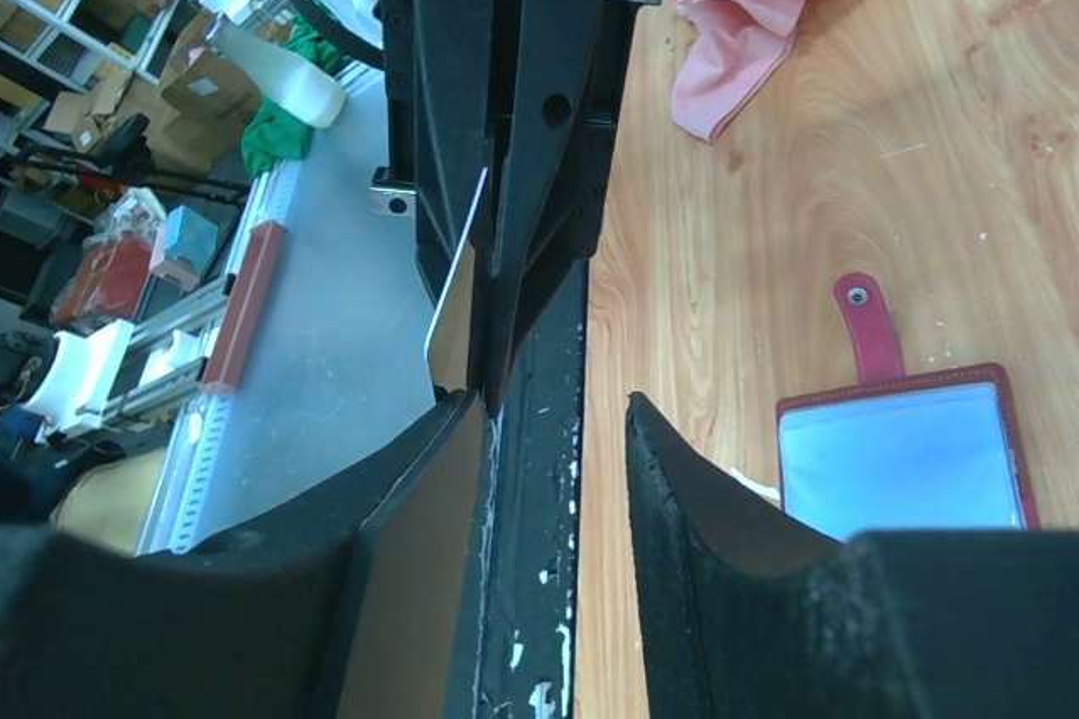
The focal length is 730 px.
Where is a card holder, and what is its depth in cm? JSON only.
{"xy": [902, 458], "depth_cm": 31.2}
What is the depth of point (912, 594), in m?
0.03
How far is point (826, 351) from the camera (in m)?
0.37
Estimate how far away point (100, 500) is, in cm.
90.6
